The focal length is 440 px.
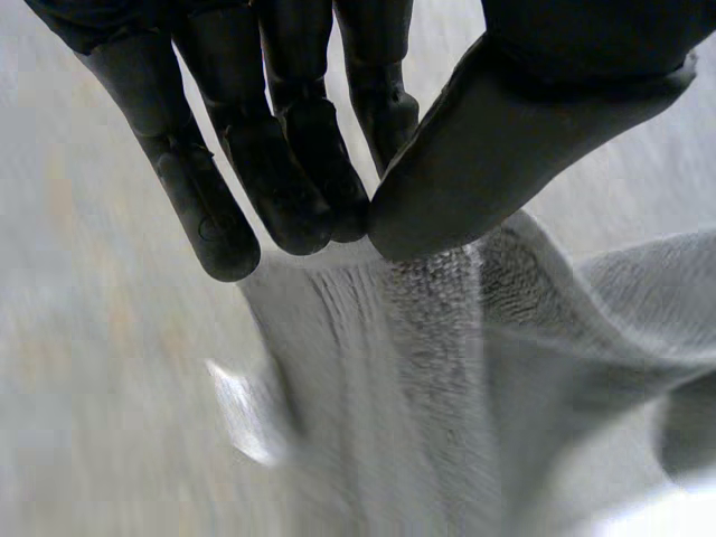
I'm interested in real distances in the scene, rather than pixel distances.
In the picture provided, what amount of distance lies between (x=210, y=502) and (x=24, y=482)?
0.621ft

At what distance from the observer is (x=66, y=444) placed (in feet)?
1.530

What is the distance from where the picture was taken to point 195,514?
49.6 centimetres

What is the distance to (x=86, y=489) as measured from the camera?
1.530 feet

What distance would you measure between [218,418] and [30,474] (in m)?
0.191

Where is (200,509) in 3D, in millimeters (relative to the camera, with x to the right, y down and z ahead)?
(-181, 272, 498)

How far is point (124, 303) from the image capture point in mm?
495

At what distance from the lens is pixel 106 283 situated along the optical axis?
0.492m

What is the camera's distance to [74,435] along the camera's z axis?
47.0cm

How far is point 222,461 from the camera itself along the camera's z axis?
0.513 metres

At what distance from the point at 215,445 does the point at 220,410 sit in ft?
0.137

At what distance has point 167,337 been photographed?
505 mm

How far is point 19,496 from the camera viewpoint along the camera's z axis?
0.448 m

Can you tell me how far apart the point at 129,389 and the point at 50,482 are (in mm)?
115

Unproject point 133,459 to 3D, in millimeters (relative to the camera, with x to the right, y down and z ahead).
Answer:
(-251, 208, 484)

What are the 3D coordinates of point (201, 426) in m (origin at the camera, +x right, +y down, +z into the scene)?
(-0.183, 0.180, 0.508)

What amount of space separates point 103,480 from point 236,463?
14.0 cm

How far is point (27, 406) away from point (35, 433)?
29mm
